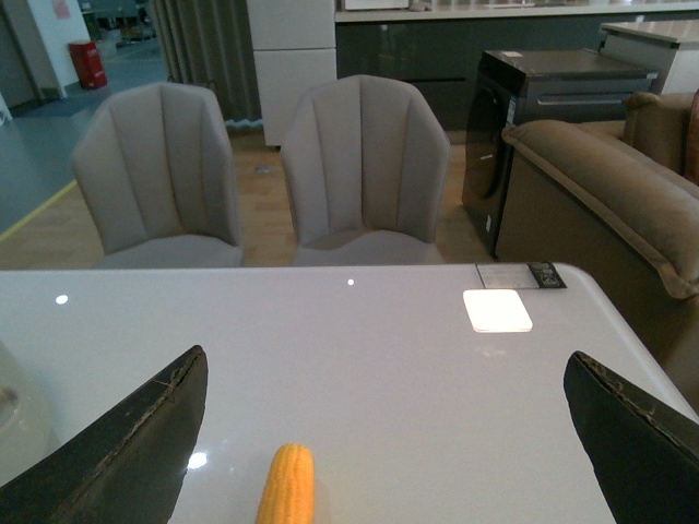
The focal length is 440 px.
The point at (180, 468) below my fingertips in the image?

Yes.

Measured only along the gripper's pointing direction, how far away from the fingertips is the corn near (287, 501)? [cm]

13.7 centimeters more.

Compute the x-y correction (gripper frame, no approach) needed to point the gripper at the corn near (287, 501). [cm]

Shift 6.0 centimeters to the left and 27.9 centimeters down.

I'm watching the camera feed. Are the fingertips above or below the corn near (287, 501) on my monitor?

The fingertips appear above the corn near (287, 501) in the picture.

